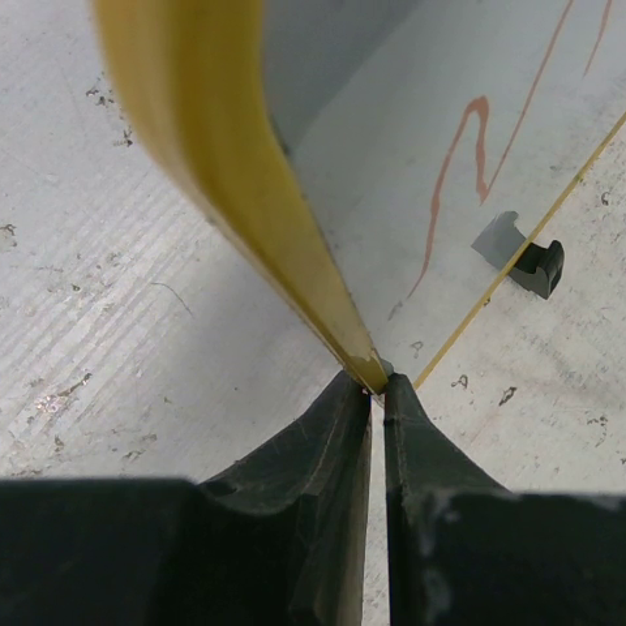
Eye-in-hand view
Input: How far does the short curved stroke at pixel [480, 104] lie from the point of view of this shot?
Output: about 0.244 metres
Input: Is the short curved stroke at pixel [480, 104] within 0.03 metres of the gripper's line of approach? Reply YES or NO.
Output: NO
